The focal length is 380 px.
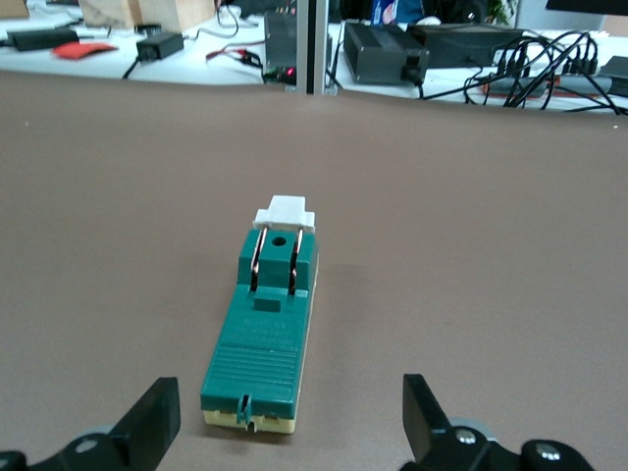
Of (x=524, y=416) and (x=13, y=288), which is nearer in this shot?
(x=524, y=416)

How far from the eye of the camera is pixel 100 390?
0.639ft

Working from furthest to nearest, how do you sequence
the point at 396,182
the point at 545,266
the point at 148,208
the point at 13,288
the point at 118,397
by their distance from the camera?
the point at 396,182
the point at 148,208
the point at 545,266
the point at 13,288
the point at 118,397

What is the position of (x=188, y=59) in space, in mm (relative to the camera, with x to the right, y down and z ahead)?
(-239, -337, 704)

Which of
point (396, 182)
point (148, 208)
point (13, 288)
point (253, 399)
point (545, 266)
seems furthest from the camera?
point (396, 182)

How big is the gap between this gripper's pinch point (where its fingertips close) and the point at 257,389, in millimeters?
17

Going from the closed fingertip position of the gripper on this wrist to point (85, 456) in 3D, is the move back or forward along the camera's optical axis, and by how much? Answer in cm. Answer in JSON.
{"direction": "back", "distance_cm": 6.5}

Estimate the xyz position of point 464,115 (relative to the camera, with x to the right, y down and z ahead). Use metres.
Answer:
(0.204, -0.172, 0.523)

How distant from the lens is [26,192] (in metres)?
0.334

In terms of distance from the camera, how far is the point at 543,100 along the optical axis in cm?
60.9

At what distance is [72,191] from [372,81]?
47.8cm

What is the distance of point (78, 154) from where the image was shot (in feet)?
1.292

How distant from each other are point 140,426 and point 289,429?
77 millimetres

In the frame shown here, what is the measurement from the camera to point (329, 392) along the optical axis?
0.198 metres

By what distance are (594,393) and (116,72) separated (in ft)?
2.417

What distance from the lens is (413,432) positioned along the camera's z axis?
5.20 inches

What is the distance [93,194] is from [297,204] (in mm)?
206

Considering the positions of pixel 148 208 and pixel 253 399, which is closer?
pixel 253 399

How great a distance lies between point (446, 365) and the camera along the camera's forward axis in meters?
0.215

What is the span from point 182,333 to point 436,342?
0.496 ft

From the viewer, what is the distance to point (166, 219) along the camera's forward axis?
312mm

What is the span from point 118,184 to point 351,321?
25.6cm

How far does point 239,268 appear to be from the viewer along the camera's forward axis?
213 millimetres

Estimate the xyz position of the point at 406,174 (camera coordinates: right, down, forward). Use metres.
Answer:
(0.091, -0.067, 0.387)

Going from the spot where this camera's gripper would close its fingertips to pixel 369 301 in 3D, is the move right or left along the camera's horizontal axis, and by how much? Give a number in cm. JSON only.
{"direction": "right", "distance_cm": 4.5}

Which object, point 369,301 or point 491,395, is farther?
point 369,301

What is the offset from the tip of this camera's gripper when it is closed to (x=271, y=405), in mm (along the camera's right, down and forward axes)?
(-10, 10, 1)
